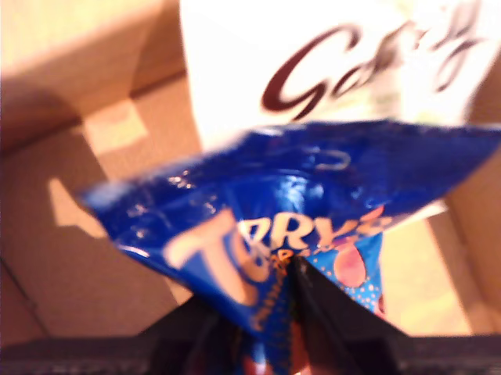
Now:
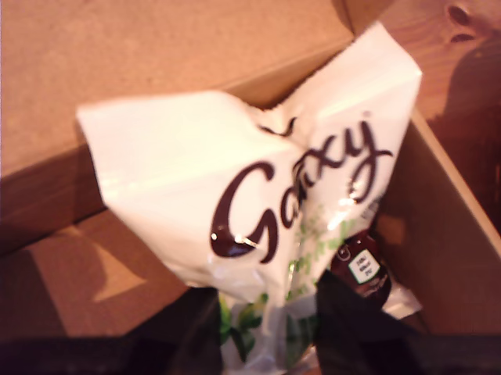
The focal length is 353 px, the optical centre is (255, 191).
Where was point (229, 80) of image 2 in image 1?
out of view
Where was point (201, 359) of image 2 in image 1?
on the gripper
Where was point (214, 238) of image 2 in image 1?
moved
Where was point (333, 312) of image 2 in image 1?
on the gripper
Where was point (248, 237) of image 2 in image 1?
moved
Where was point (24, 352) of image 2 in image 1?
on the gripper
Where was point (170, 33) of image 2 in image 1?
out of view
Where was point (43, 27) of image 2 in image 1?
out of view
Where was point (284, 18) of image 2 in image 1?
out of view
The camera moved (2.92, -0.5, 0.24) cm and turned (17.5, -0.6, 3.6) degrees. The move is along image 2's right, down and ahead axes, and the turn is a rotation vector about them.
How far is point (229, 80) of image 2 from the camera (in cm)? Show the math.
Same point in image 1: out of view, so can't triangulate
Depth by eye ≈ 11.0 cm
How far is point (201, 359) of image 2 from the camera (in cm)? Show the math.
Same point in image 1: it moves with the camera, so can't triangulate
Depth by eye ≈ 9.1 cm
